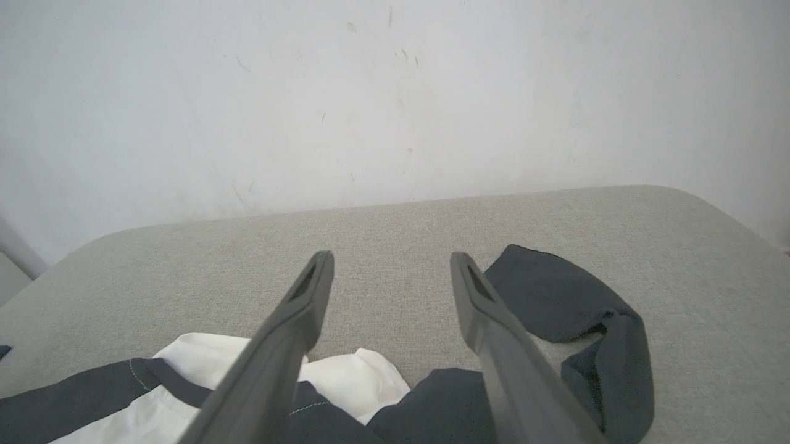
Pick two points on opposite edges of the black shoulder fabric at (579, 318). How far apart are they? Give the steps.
Physical span ≈ 17.5 cm
Edges: (526, 248), (653, 417)
Span in pixels = √((653 - 526)² + (417 - 248)²) = 211 px
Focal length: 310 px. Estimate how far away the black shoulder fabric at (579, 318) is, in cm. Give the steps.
Depth = focal length × physical span / span in pixels = 310 × 17.5 / 211 = 25.7 cm
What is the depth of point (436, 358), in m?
0.253
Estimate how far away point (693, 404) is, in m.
0.199
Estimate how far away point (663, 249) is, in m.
0.335
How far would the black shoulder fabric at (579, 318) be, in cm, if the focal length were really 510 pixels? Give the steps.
Depth = focal length × physical span / span in pixels = 510 × 17.5 / 211 = 42.3 cm
